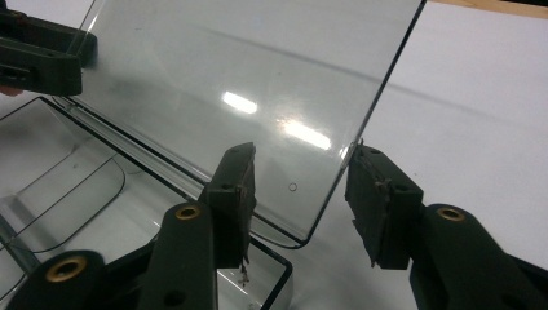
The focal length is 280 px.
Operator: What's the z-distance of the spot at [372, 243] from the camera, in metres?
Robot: 0.079 metres
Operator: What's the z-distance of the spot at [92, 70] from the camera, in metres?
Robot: 0.173 metres
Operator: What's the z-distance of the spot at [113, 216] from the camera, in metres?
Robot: 0.163 metres
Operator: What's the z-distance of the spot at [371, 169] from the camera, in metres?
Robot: 0.082 metres
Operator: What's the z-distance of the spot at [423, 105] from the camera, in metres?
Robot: 0.196 metres
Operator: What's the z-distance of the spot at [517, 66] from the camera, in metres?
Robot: 0.210 metres
